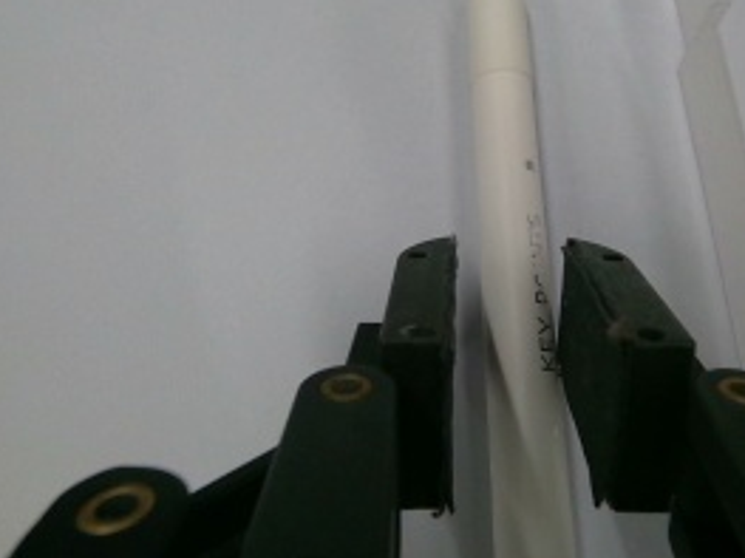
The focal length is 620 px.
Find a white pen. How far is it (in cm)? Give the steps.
Location: (528, 443)
Endpoints: (483, 275), (551, 270)
Apparent span = √((551 - 483)² + (275 - 270)²) = 68 px
True span ≈ 1.2 cm
Depth = focal length · true span / apparent span = 620 · 1.2 / 68 = 10.9 cm
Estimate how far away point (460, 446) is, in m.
0.11
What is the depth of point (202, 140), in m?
0.13
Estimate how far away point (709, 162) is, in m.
0.13
